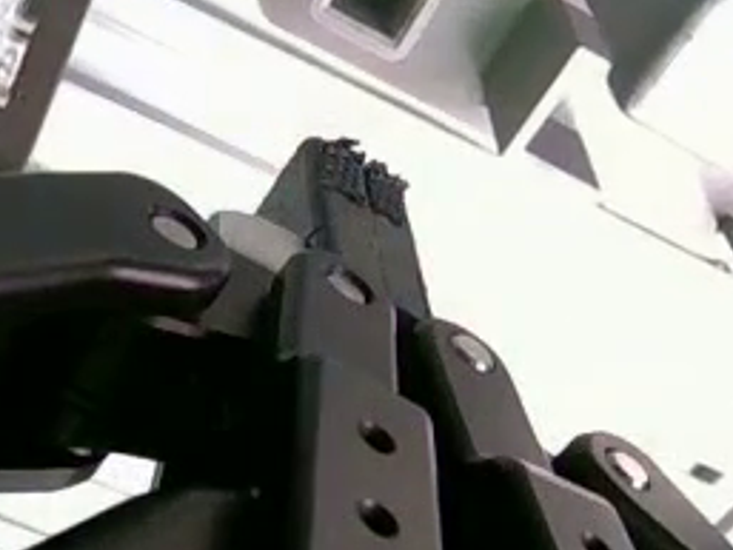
Which object, point <306, 377> or point <337, 312>, has more distance to the camera?
point <337, 312>
Guess how far point <266, 343> is from the lens.
approximately 119 mm
depth of point <540, 149>
approximately 348 mm
How far is it from point <337, 312> over to point <586, 414>?
approximately 336 mm
Next, the distance between point <631, 531> and point <540, 149>.
approximately 234 mm
